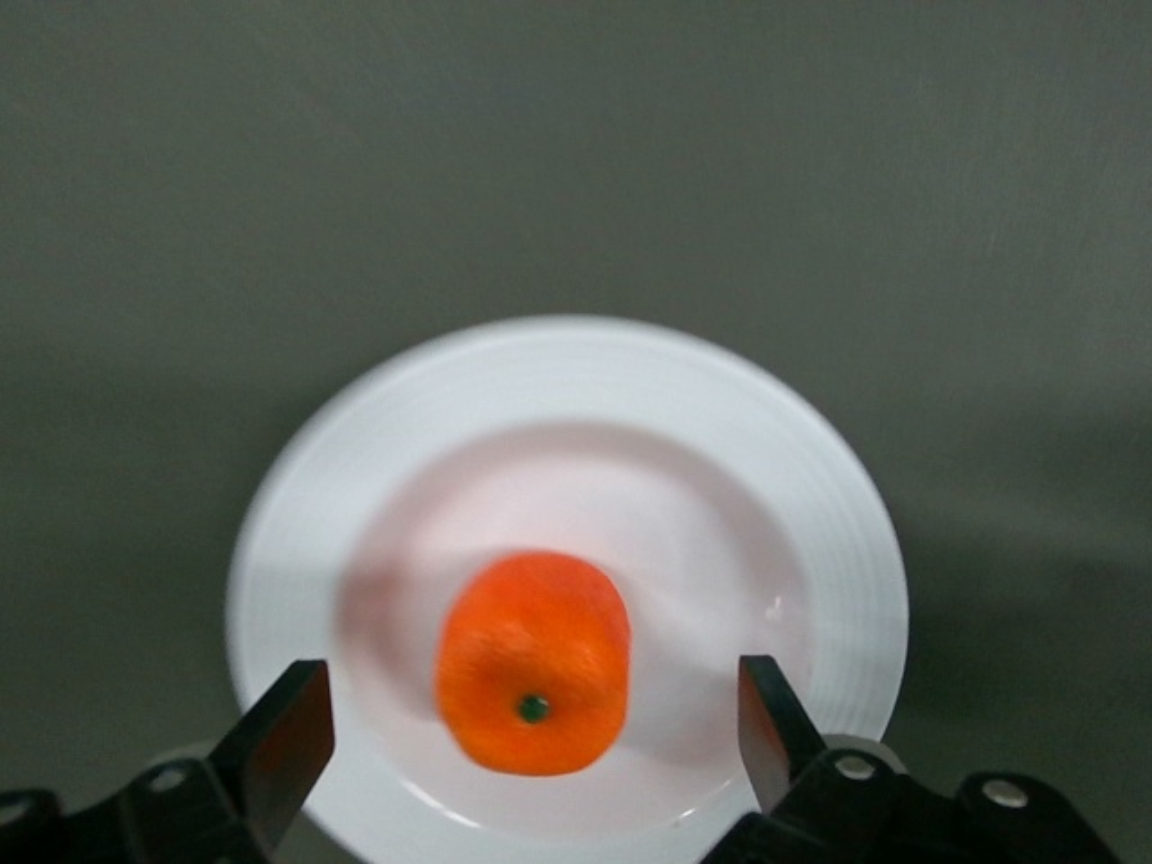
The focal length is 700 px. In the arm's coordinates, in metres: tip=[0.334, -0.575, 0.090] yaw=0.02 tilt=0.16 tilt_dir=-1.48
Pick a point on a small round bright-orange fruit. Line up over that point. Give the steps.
Small round bright-orange fruit: at (533, 663)
Going straight down, the gripper lands at: (545, 605)
Gap right in the image ≈ -0.003 m
Gap up in the image ≈ -0.011 m
Image right, in the arm's axes = (cos(yaw), sin(yaw)) = (cos(0.02), sin(0.02)) = (1.000, 0.020)
Image up, in the arm's axes = (-sin(yaw), cos(yaw)) = (-0.020, 1.000)
Move = gap right * image right + gap up * image up = -0.003 * (1.000, 0.020) + (-0.011) * (-0.020, 1.000) = (-0.003, -0.011) m
New position = tip + move = (0.334, -0.575) + (-0.003, -0.011) = (0.331, -0.586) m
Length of the move = sqrt((-0.003)^2 + (-0.011)^2) = 0.011 m
Lined up before the move (within 0.02 m)? 0.011 < 0.02, so yes
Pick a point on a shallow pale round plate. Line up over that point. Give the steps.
Shallow pale round plate: at (818, 522)
Going straight down, the gripper lands at: (545, 605)
Gap right in the image ≈ 0.091 m
Gap up in the image ≈ 0.013 m
Image right, in the arm's axes = (cos(yaw), sin(yaw)) = (cos(0.02), sin(0.02)) = (1.000, 0.020)
Image up, in the arm's axes = (-sin(yaw), cos(yaw)) = (-0.020, 1.000)
Move = gap right * image right + gap up * image up = 0.091 * (1.000, 0.020) + 0.013 * (-0.020, 1.000) = (0.091, 0.015) m
New position = tip + move = (0.334, -0.575) + (0.091, 0.015) = (0.425, -0.560) m
Length of the move = sqrt(0.091^2 + 0.015^2) = 0.092 m
Lined up before the move (within 0.02 m)? 0.092 >= 0.02, so no
